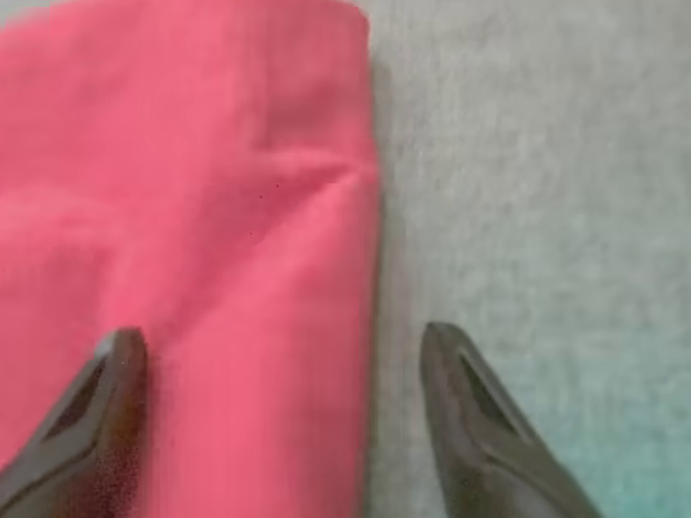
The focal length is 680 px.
What depth would a depth sensor at the camera report for pixel (553, 135)? (in m) Number only.
0.122

Depth reading at pixel (151, 222)? (in m) Number only.
0.109

Camera distance of pixel (235, 81)? (in m) Number only.
0.114

Tell me how far into the scene pixel (651, 288) sits, measured from the camera. (in m) Number only.
0.101

Need depth of pixel (109, 51) from the camera. (in m) Number only.
0.126

Depth reading at pixel (468, 266)? (in m) Number only.
0.109

Can you estimate how far pixel (651, 288) is from pixel (109, 51)? (in m) Number only.
0.101

Estimate the distance from the camera to pixel (291, 200). (in m) Number only.
0.109

